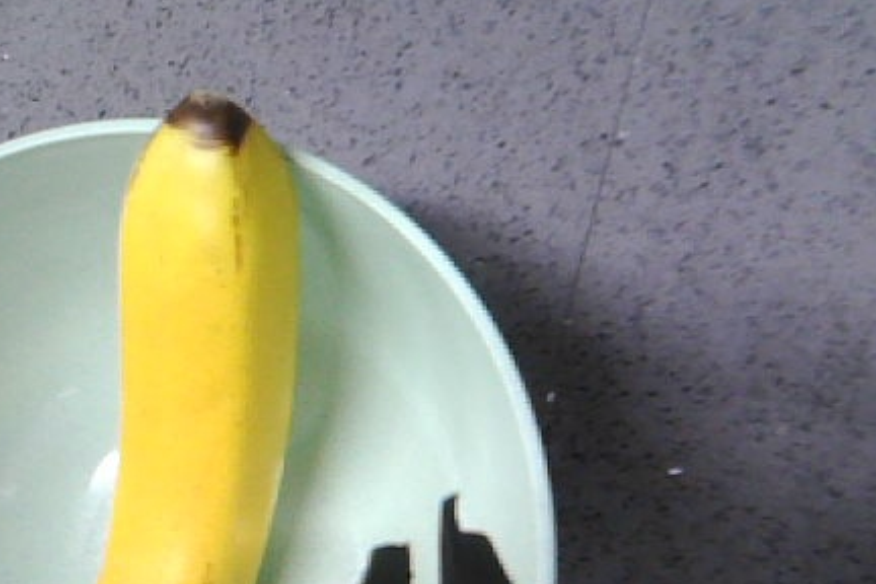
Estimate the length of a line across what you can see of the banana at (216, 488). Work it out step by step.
True size ≈ 3.9 cm
Opposite edges: (118, 474), (274, 497)
Size in pixels = √((274 - 118)² + (497 - 474)²) = 158 px
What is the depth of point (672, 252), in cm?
31.0
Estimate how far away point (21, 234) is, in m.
0.254
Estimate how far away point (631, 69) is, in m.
0.329
